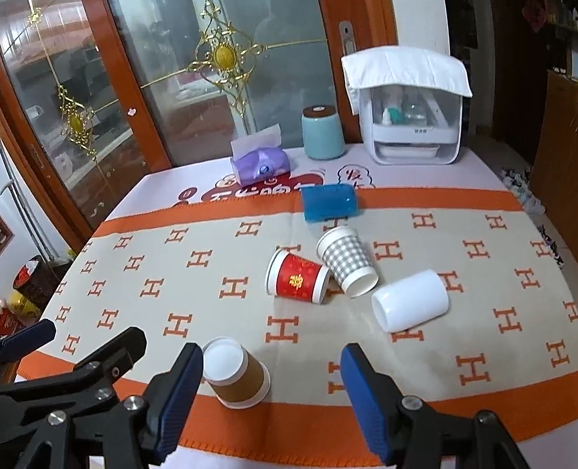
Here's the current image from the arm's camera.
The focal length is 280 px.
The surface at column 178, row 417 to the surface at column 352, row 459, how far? Approx. 26.3 centimetres.
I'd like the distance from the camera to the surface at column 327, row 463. Approx. 22.3 centimetres.
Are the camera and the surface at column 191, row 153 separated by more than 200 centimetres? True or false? False.
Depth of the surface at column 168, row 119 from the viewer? Approx. 83.0 centimetres.
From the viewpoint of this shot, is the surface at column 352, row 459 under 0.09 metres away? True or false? False.
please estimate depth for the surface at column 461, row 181 Approx. 58.0 centimetres.
